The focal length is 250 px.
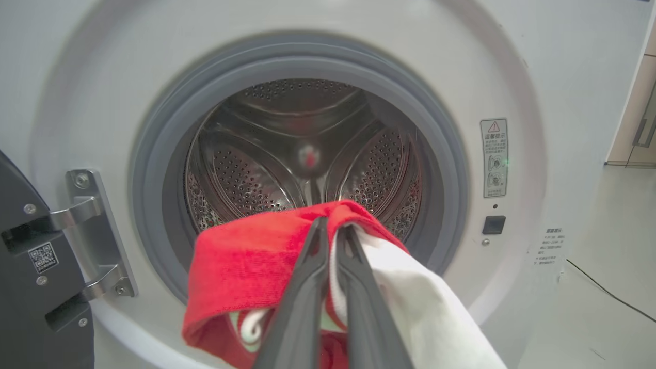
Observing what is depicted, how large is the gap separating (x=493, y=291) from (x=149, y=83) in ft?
1.239

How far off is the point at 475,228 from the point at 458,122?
4.20 inches

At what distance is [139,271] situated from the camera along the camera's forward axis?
0.246 m

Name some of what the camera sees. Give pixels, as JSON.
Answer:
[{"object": "cloth", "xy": [244, 262]}]

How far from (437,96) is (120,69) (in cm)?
24.4

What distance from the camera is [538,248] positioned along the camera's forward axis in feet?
0.783

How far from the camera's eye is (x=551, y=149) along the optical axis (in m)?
0.210

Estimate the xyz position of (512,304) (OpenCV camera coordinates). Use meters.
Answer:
(0.197, 0.129, 0.255)

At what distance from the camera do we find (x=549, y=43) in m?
0.185

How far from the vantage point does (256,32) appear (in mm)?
184

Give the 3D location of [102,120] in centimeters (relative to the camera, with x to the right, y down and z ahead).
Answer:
(-17.7, -5.0, 19.3)

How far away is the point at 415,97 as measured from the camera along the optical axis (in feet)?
0.694

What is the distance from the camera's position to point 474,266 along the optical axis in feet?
0.845

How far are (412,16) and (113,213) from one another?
30.4 cm

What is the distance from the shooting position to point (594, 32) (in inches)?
7.10
